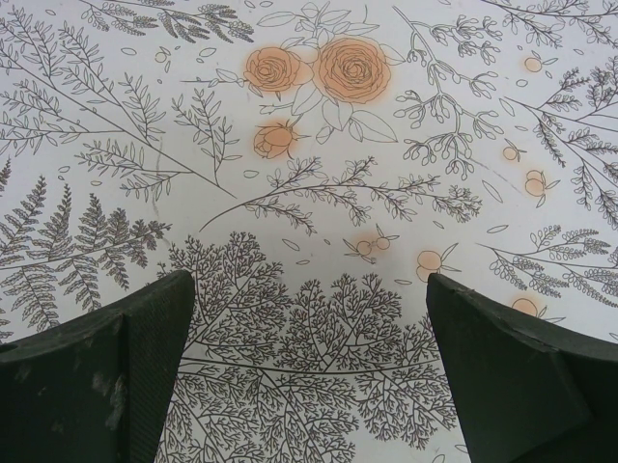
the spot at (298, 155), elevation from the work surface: 0.0 cm
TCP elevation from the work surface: 2.1 cm
